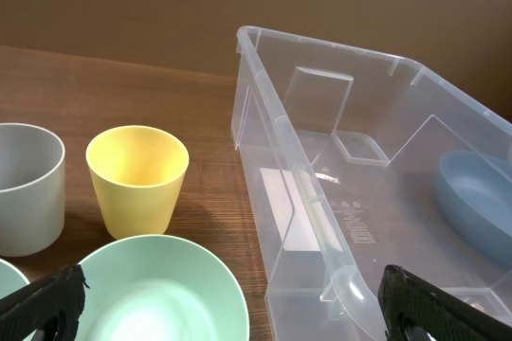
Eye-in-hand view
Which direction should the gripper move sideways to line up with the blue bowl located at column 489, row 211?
Right.
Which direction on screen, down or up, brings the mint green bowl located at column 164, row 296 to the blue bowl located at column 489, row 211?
Up.
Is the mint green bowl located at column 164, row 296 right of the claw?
No.
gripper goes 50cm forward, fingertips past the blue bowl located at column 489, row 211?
Yes.
